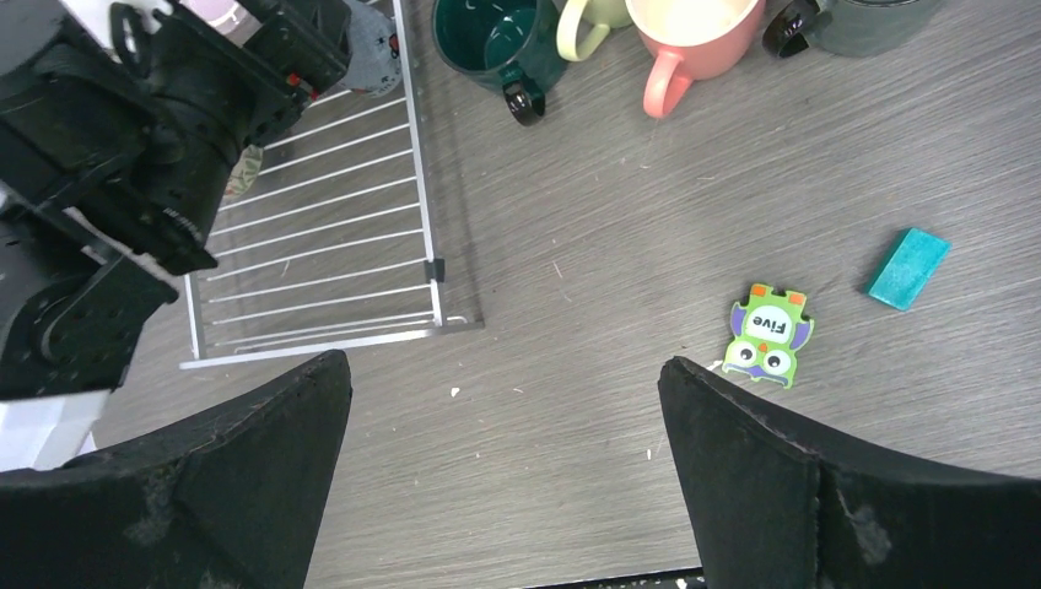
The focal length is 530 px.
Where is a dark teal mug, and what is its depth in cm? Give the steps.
Location: (492, 33)
Edge pixels: (447, 63), (566, 63)
Apparent size = 566 - 447 = 119 px
True size ≈ 9.6 cm
Depth = focal length · true size / apparent size = 530 · 9.6 / 119 = 42.8 cm
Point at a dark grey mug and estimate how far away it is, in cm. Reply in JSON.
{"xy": [855, 27], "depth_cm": 31.9}
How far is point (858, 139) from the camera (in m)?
0.369
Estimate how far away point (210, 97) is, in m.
0.288
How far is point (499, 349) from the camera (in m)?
0.486
